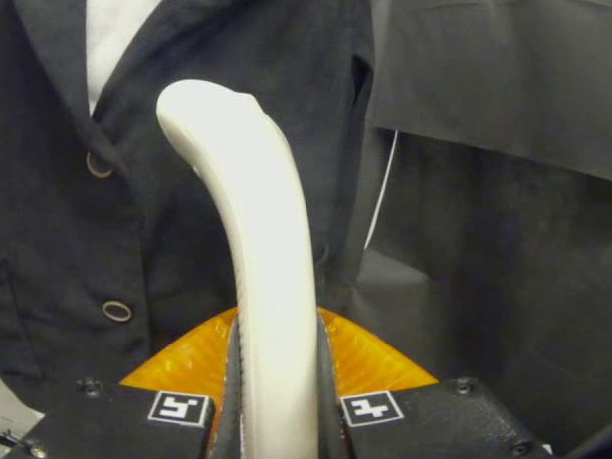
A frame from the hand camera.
Input: Is the spot located at 260,219 nearer to the camera than point 440,17, or the other way round?
Output: spot located at 260,219
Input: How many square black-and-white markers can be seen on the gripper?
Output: There are two square markers.
Input: How much farther off is point 173,319 than point 221,67? (Unit: millimeters) No need to be exact.
Output: 48
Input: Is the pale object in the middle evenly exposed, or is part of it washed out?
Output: Part of it is washed out by bright light.
Input: Please tell me whether point 153,118 or point 340,170 is farther from the camera.
Output: point 340,170
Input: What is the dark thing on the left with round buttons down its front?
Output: It is a dark jacket.
